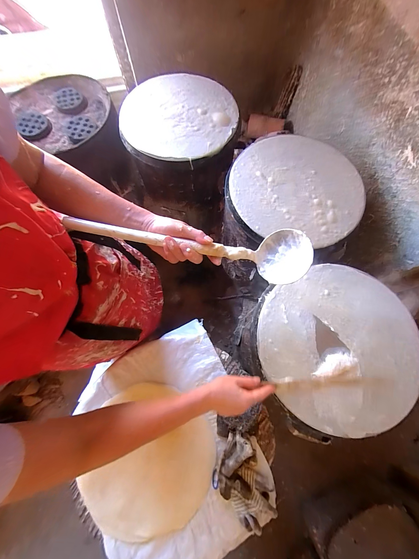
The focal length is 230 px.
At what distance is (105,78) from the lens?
1.485 meters

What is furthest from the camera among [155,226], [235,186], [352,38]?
[352,38]

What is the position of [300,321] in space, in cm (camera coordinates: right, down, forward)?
(21.6, 10.0, 54.4)

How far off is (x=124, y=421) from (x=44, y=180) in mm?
398

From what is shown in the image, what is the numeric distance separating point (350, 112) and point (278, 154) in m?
0.433

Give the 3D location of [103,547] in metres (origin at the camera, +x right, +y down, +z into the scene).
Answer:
(-0.276, 0.701, 0.601)

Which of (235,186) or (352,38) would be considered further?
(352,38)

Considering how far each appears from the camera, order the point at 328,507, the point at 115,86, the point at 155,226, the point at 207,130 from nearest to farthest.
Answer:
the point at 155,226
the point at 207,130
the point at 328,507
the point at 115,86

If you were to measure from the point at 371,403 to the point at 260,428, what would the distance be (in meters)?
0.319

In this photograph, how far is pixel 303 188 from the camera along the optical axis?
2.197 ft

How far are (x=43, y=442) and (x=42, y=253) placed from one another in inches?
9.77

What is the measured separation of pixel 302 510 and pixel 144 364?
3.622ft

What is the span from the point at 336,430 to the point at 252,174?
0.678m

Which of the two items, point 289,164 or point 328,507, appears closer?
point 289,164

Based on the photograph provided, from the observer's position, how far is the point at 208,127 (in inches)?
30.13

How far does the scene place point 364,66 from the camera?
79.7 centimetres

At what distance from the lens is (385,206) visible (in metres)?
0.773

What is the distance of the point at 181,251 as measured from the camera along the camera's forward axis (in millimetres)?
383

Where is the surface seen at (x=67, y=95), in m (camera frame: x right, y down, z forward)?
(-0.547, -0.707, 0.883)

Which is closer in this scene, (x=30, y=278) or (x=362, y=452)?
(x=30, y=278)

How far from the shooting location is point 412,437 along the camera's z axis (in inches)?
50.05

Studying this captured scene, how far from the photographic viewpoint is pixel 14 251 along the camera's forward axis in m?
0.242

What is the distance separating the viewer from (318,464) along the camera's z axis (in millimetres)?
1248
